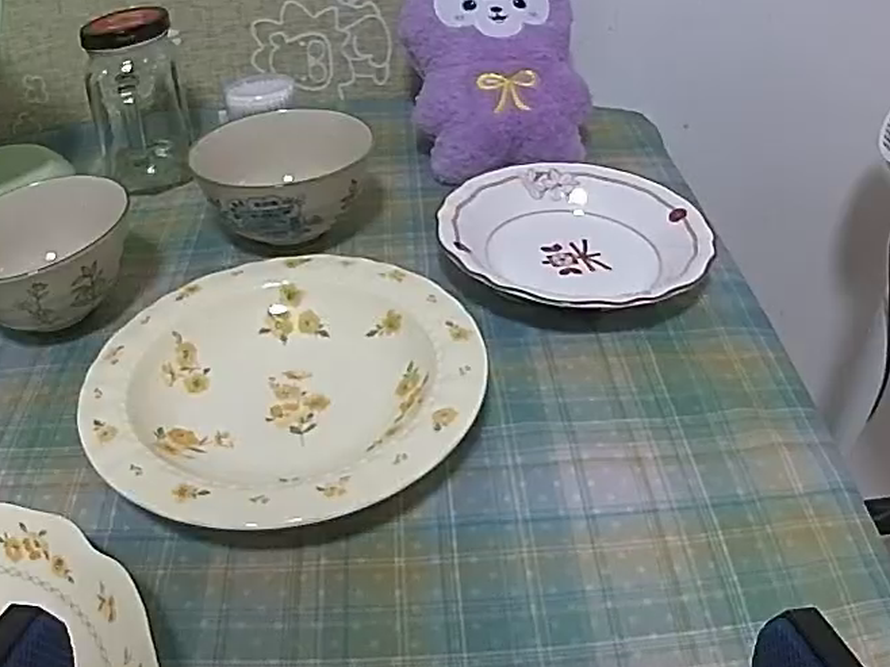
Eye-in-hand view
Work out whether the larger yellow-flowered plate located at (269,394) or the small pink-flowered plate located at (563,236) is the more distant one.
small pink-flowered plate
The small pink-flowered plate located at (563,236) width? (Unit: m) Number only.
0.176
